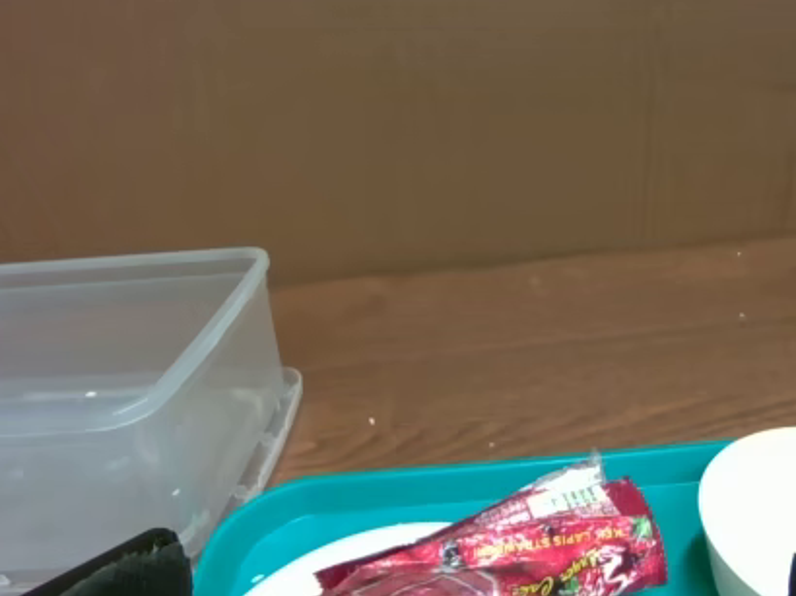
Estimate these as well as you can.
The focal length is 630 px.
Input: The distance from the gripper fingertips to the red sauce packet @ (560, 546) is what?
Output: 163 mm
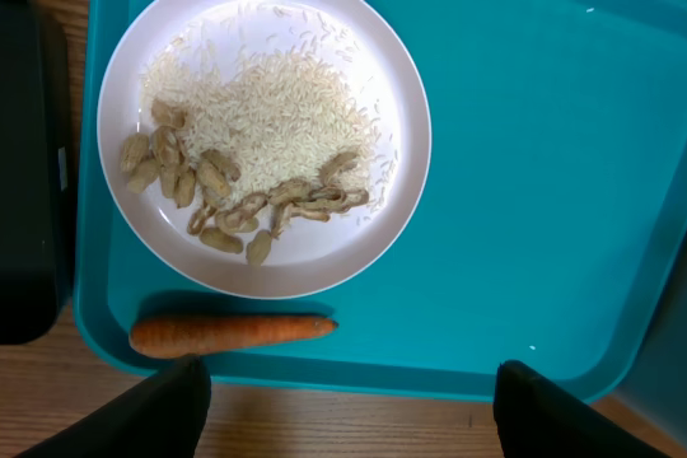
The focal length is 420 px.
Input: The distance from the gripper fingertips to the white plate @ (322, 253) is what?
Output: 181 mm
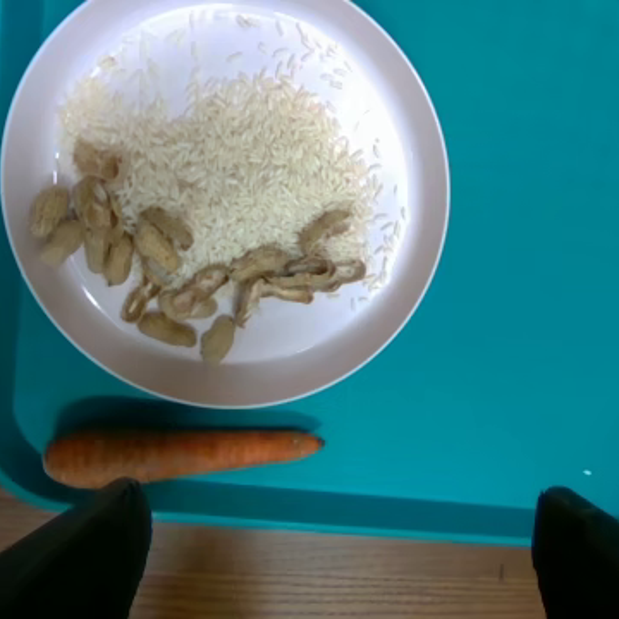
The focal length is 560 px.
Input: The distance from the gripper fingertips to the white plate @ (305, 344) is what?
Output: 181 mm
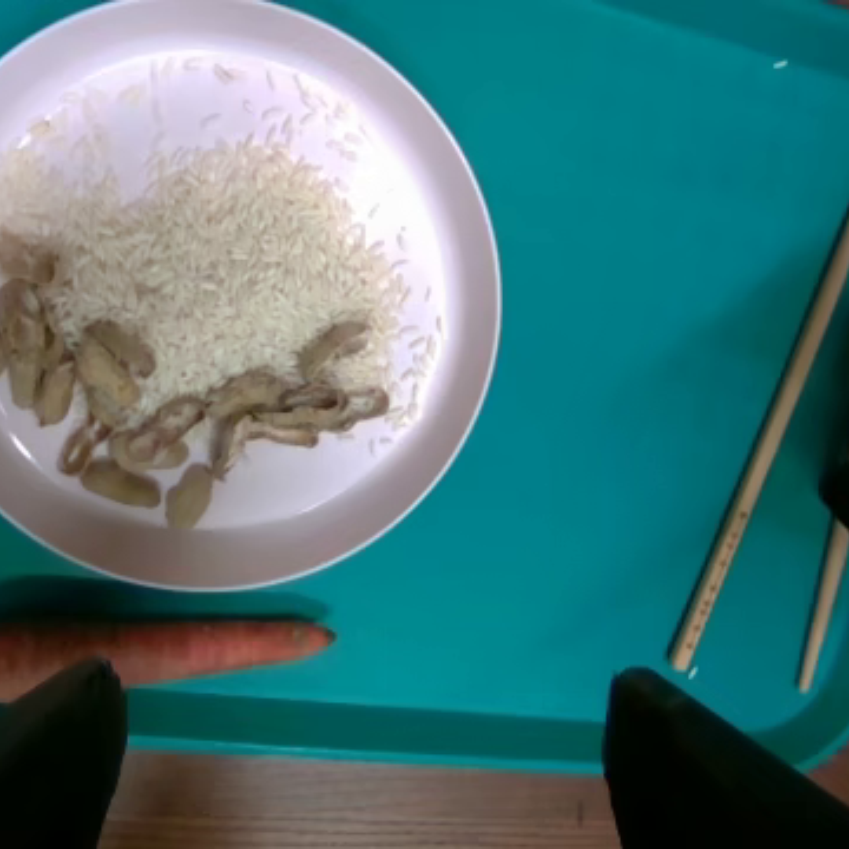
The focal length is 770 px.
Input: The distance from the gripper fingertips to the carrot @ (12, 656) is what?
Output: 202 mm
